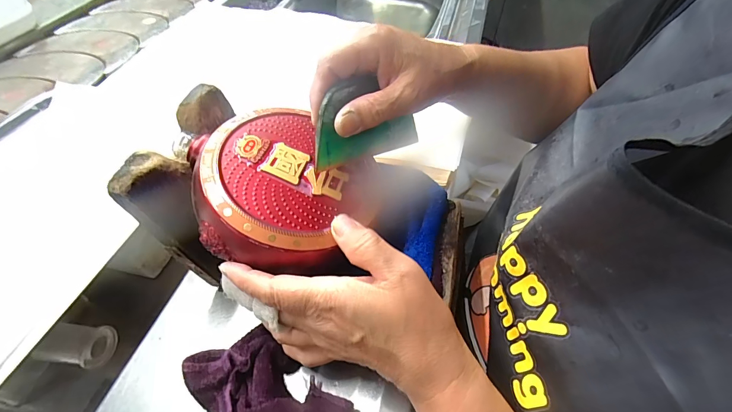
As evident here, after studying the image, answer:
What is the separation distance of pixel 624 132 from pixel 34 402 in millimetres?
458

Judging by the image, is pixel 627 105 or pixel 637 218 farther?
pixel 627 105

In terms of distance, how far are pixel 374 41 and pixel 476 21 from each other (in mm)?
509

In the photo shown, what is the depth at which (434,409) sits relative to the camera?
20.2 centimetres

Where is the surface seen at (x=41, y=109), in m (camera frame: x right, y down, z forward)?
(-0.384, -0.114, 0.420)

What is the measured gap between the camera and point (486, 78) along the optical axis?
290 millimetres

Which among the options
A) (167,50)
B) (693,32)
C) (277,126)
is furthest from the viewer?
(167,50)

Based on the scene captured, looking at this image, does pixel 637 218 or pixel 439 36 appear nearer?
pixel 637 218

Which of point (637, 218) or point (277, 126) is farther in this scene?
point (277, 126)

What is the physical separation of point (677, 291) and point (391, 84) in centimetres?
19.6

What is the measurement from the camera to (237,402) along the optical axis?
0.25 meters

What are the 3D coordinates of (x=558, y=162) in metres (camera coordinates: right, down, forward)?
(0.134, -0.030, 0.246)

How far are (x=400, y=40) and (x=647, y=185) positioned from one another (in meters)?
0.17

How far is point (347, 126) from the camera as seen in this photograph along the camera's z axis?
0.24 metres

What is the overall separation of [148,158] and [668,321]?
307 millimetres

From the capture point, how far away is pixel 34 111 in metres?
0.42

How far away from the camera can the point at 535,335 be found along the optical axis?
20.7cm

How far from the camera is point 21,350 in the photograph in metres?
0.23

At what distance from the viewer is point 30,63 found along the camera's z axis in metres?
0.54

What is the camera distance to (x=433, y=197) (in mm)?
315

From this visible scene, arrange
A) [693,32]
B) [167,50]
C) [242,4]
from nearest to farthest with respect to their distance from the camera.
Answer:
1. [693,32]
2. [167,50]
3. [242,4]

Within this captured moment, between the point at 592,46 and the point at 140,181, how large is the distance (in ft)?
1.23

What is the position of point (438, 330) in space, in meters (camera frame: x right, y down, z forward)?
(0.041, 0.070, 0.200)
